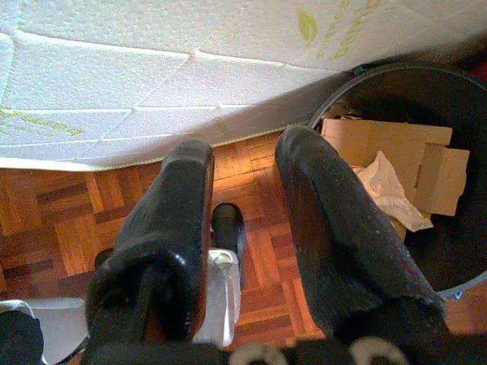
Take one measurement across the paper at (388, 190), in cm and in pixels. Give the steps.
Real size: about 12.2 cm
Opposite edges: (370, 165), (416, 230)
Apparent size = sqrt((416 - 370)^2 + (230 - 165)^2) = 80 px
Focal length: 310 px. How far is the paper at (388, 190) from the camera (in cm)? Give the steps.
Distance = focal length * real size / apparent size = 310 * 12.2 / 80 = 47.3 cm
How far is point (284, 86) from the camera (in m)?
0.41
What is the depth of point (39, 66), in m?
0.19
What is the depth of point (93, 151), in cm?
49.5
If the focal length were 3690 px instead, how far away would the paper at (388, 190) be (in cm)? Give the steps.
Distance = focal length * real size / apparent size = 3690 * 12.2 / 80 = 562.7 cm
